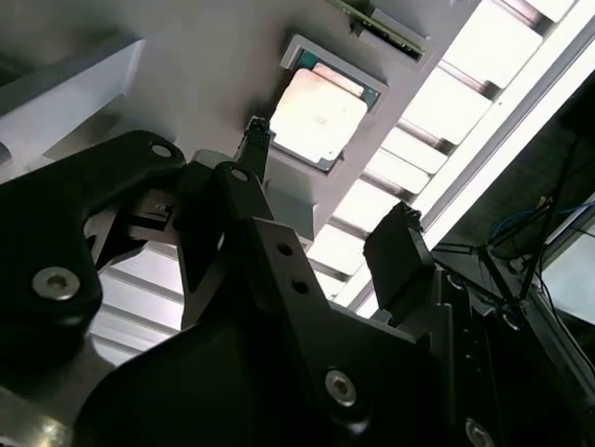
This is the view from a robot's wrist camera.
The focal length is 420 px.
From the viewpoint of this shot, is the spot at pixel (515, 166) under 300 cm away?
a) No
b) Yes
b
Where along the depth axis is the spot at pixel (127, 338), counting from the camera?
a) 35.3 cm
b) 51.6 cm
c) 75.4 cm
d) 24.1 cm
a
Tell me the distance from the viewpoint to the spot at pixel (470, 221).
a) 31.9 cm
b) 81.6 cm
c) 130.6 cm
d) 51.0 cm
c
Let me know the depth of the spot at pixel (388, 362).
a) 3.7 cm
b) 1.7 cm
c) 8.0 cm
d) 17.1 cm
c
